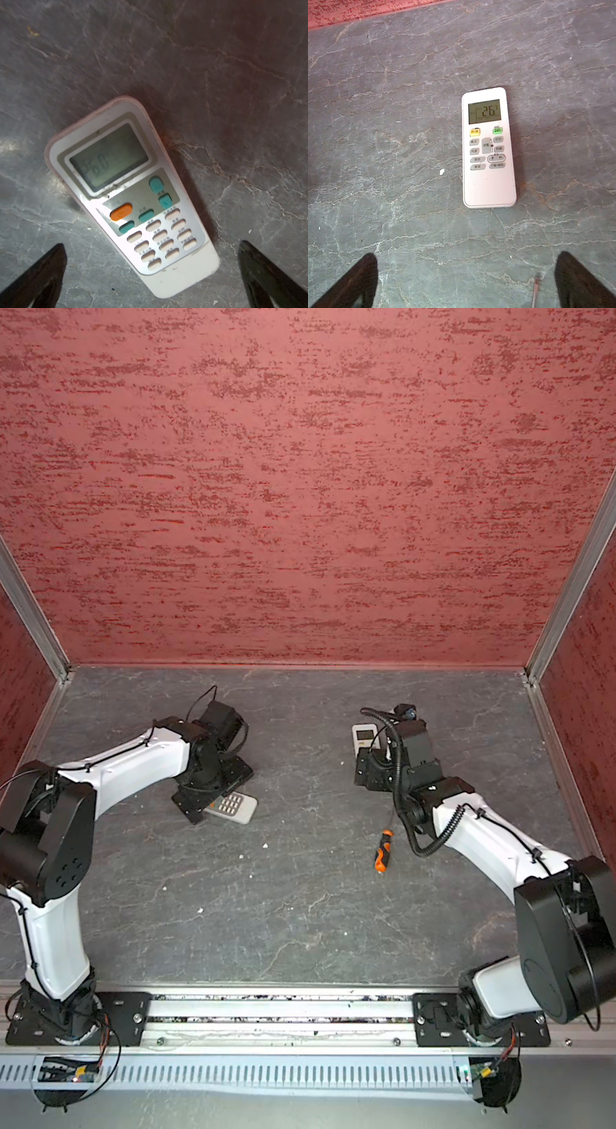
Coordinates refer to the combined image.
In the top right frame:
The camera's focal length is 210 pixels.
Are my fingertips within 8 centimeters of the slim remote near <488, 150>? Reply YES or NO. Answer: NO
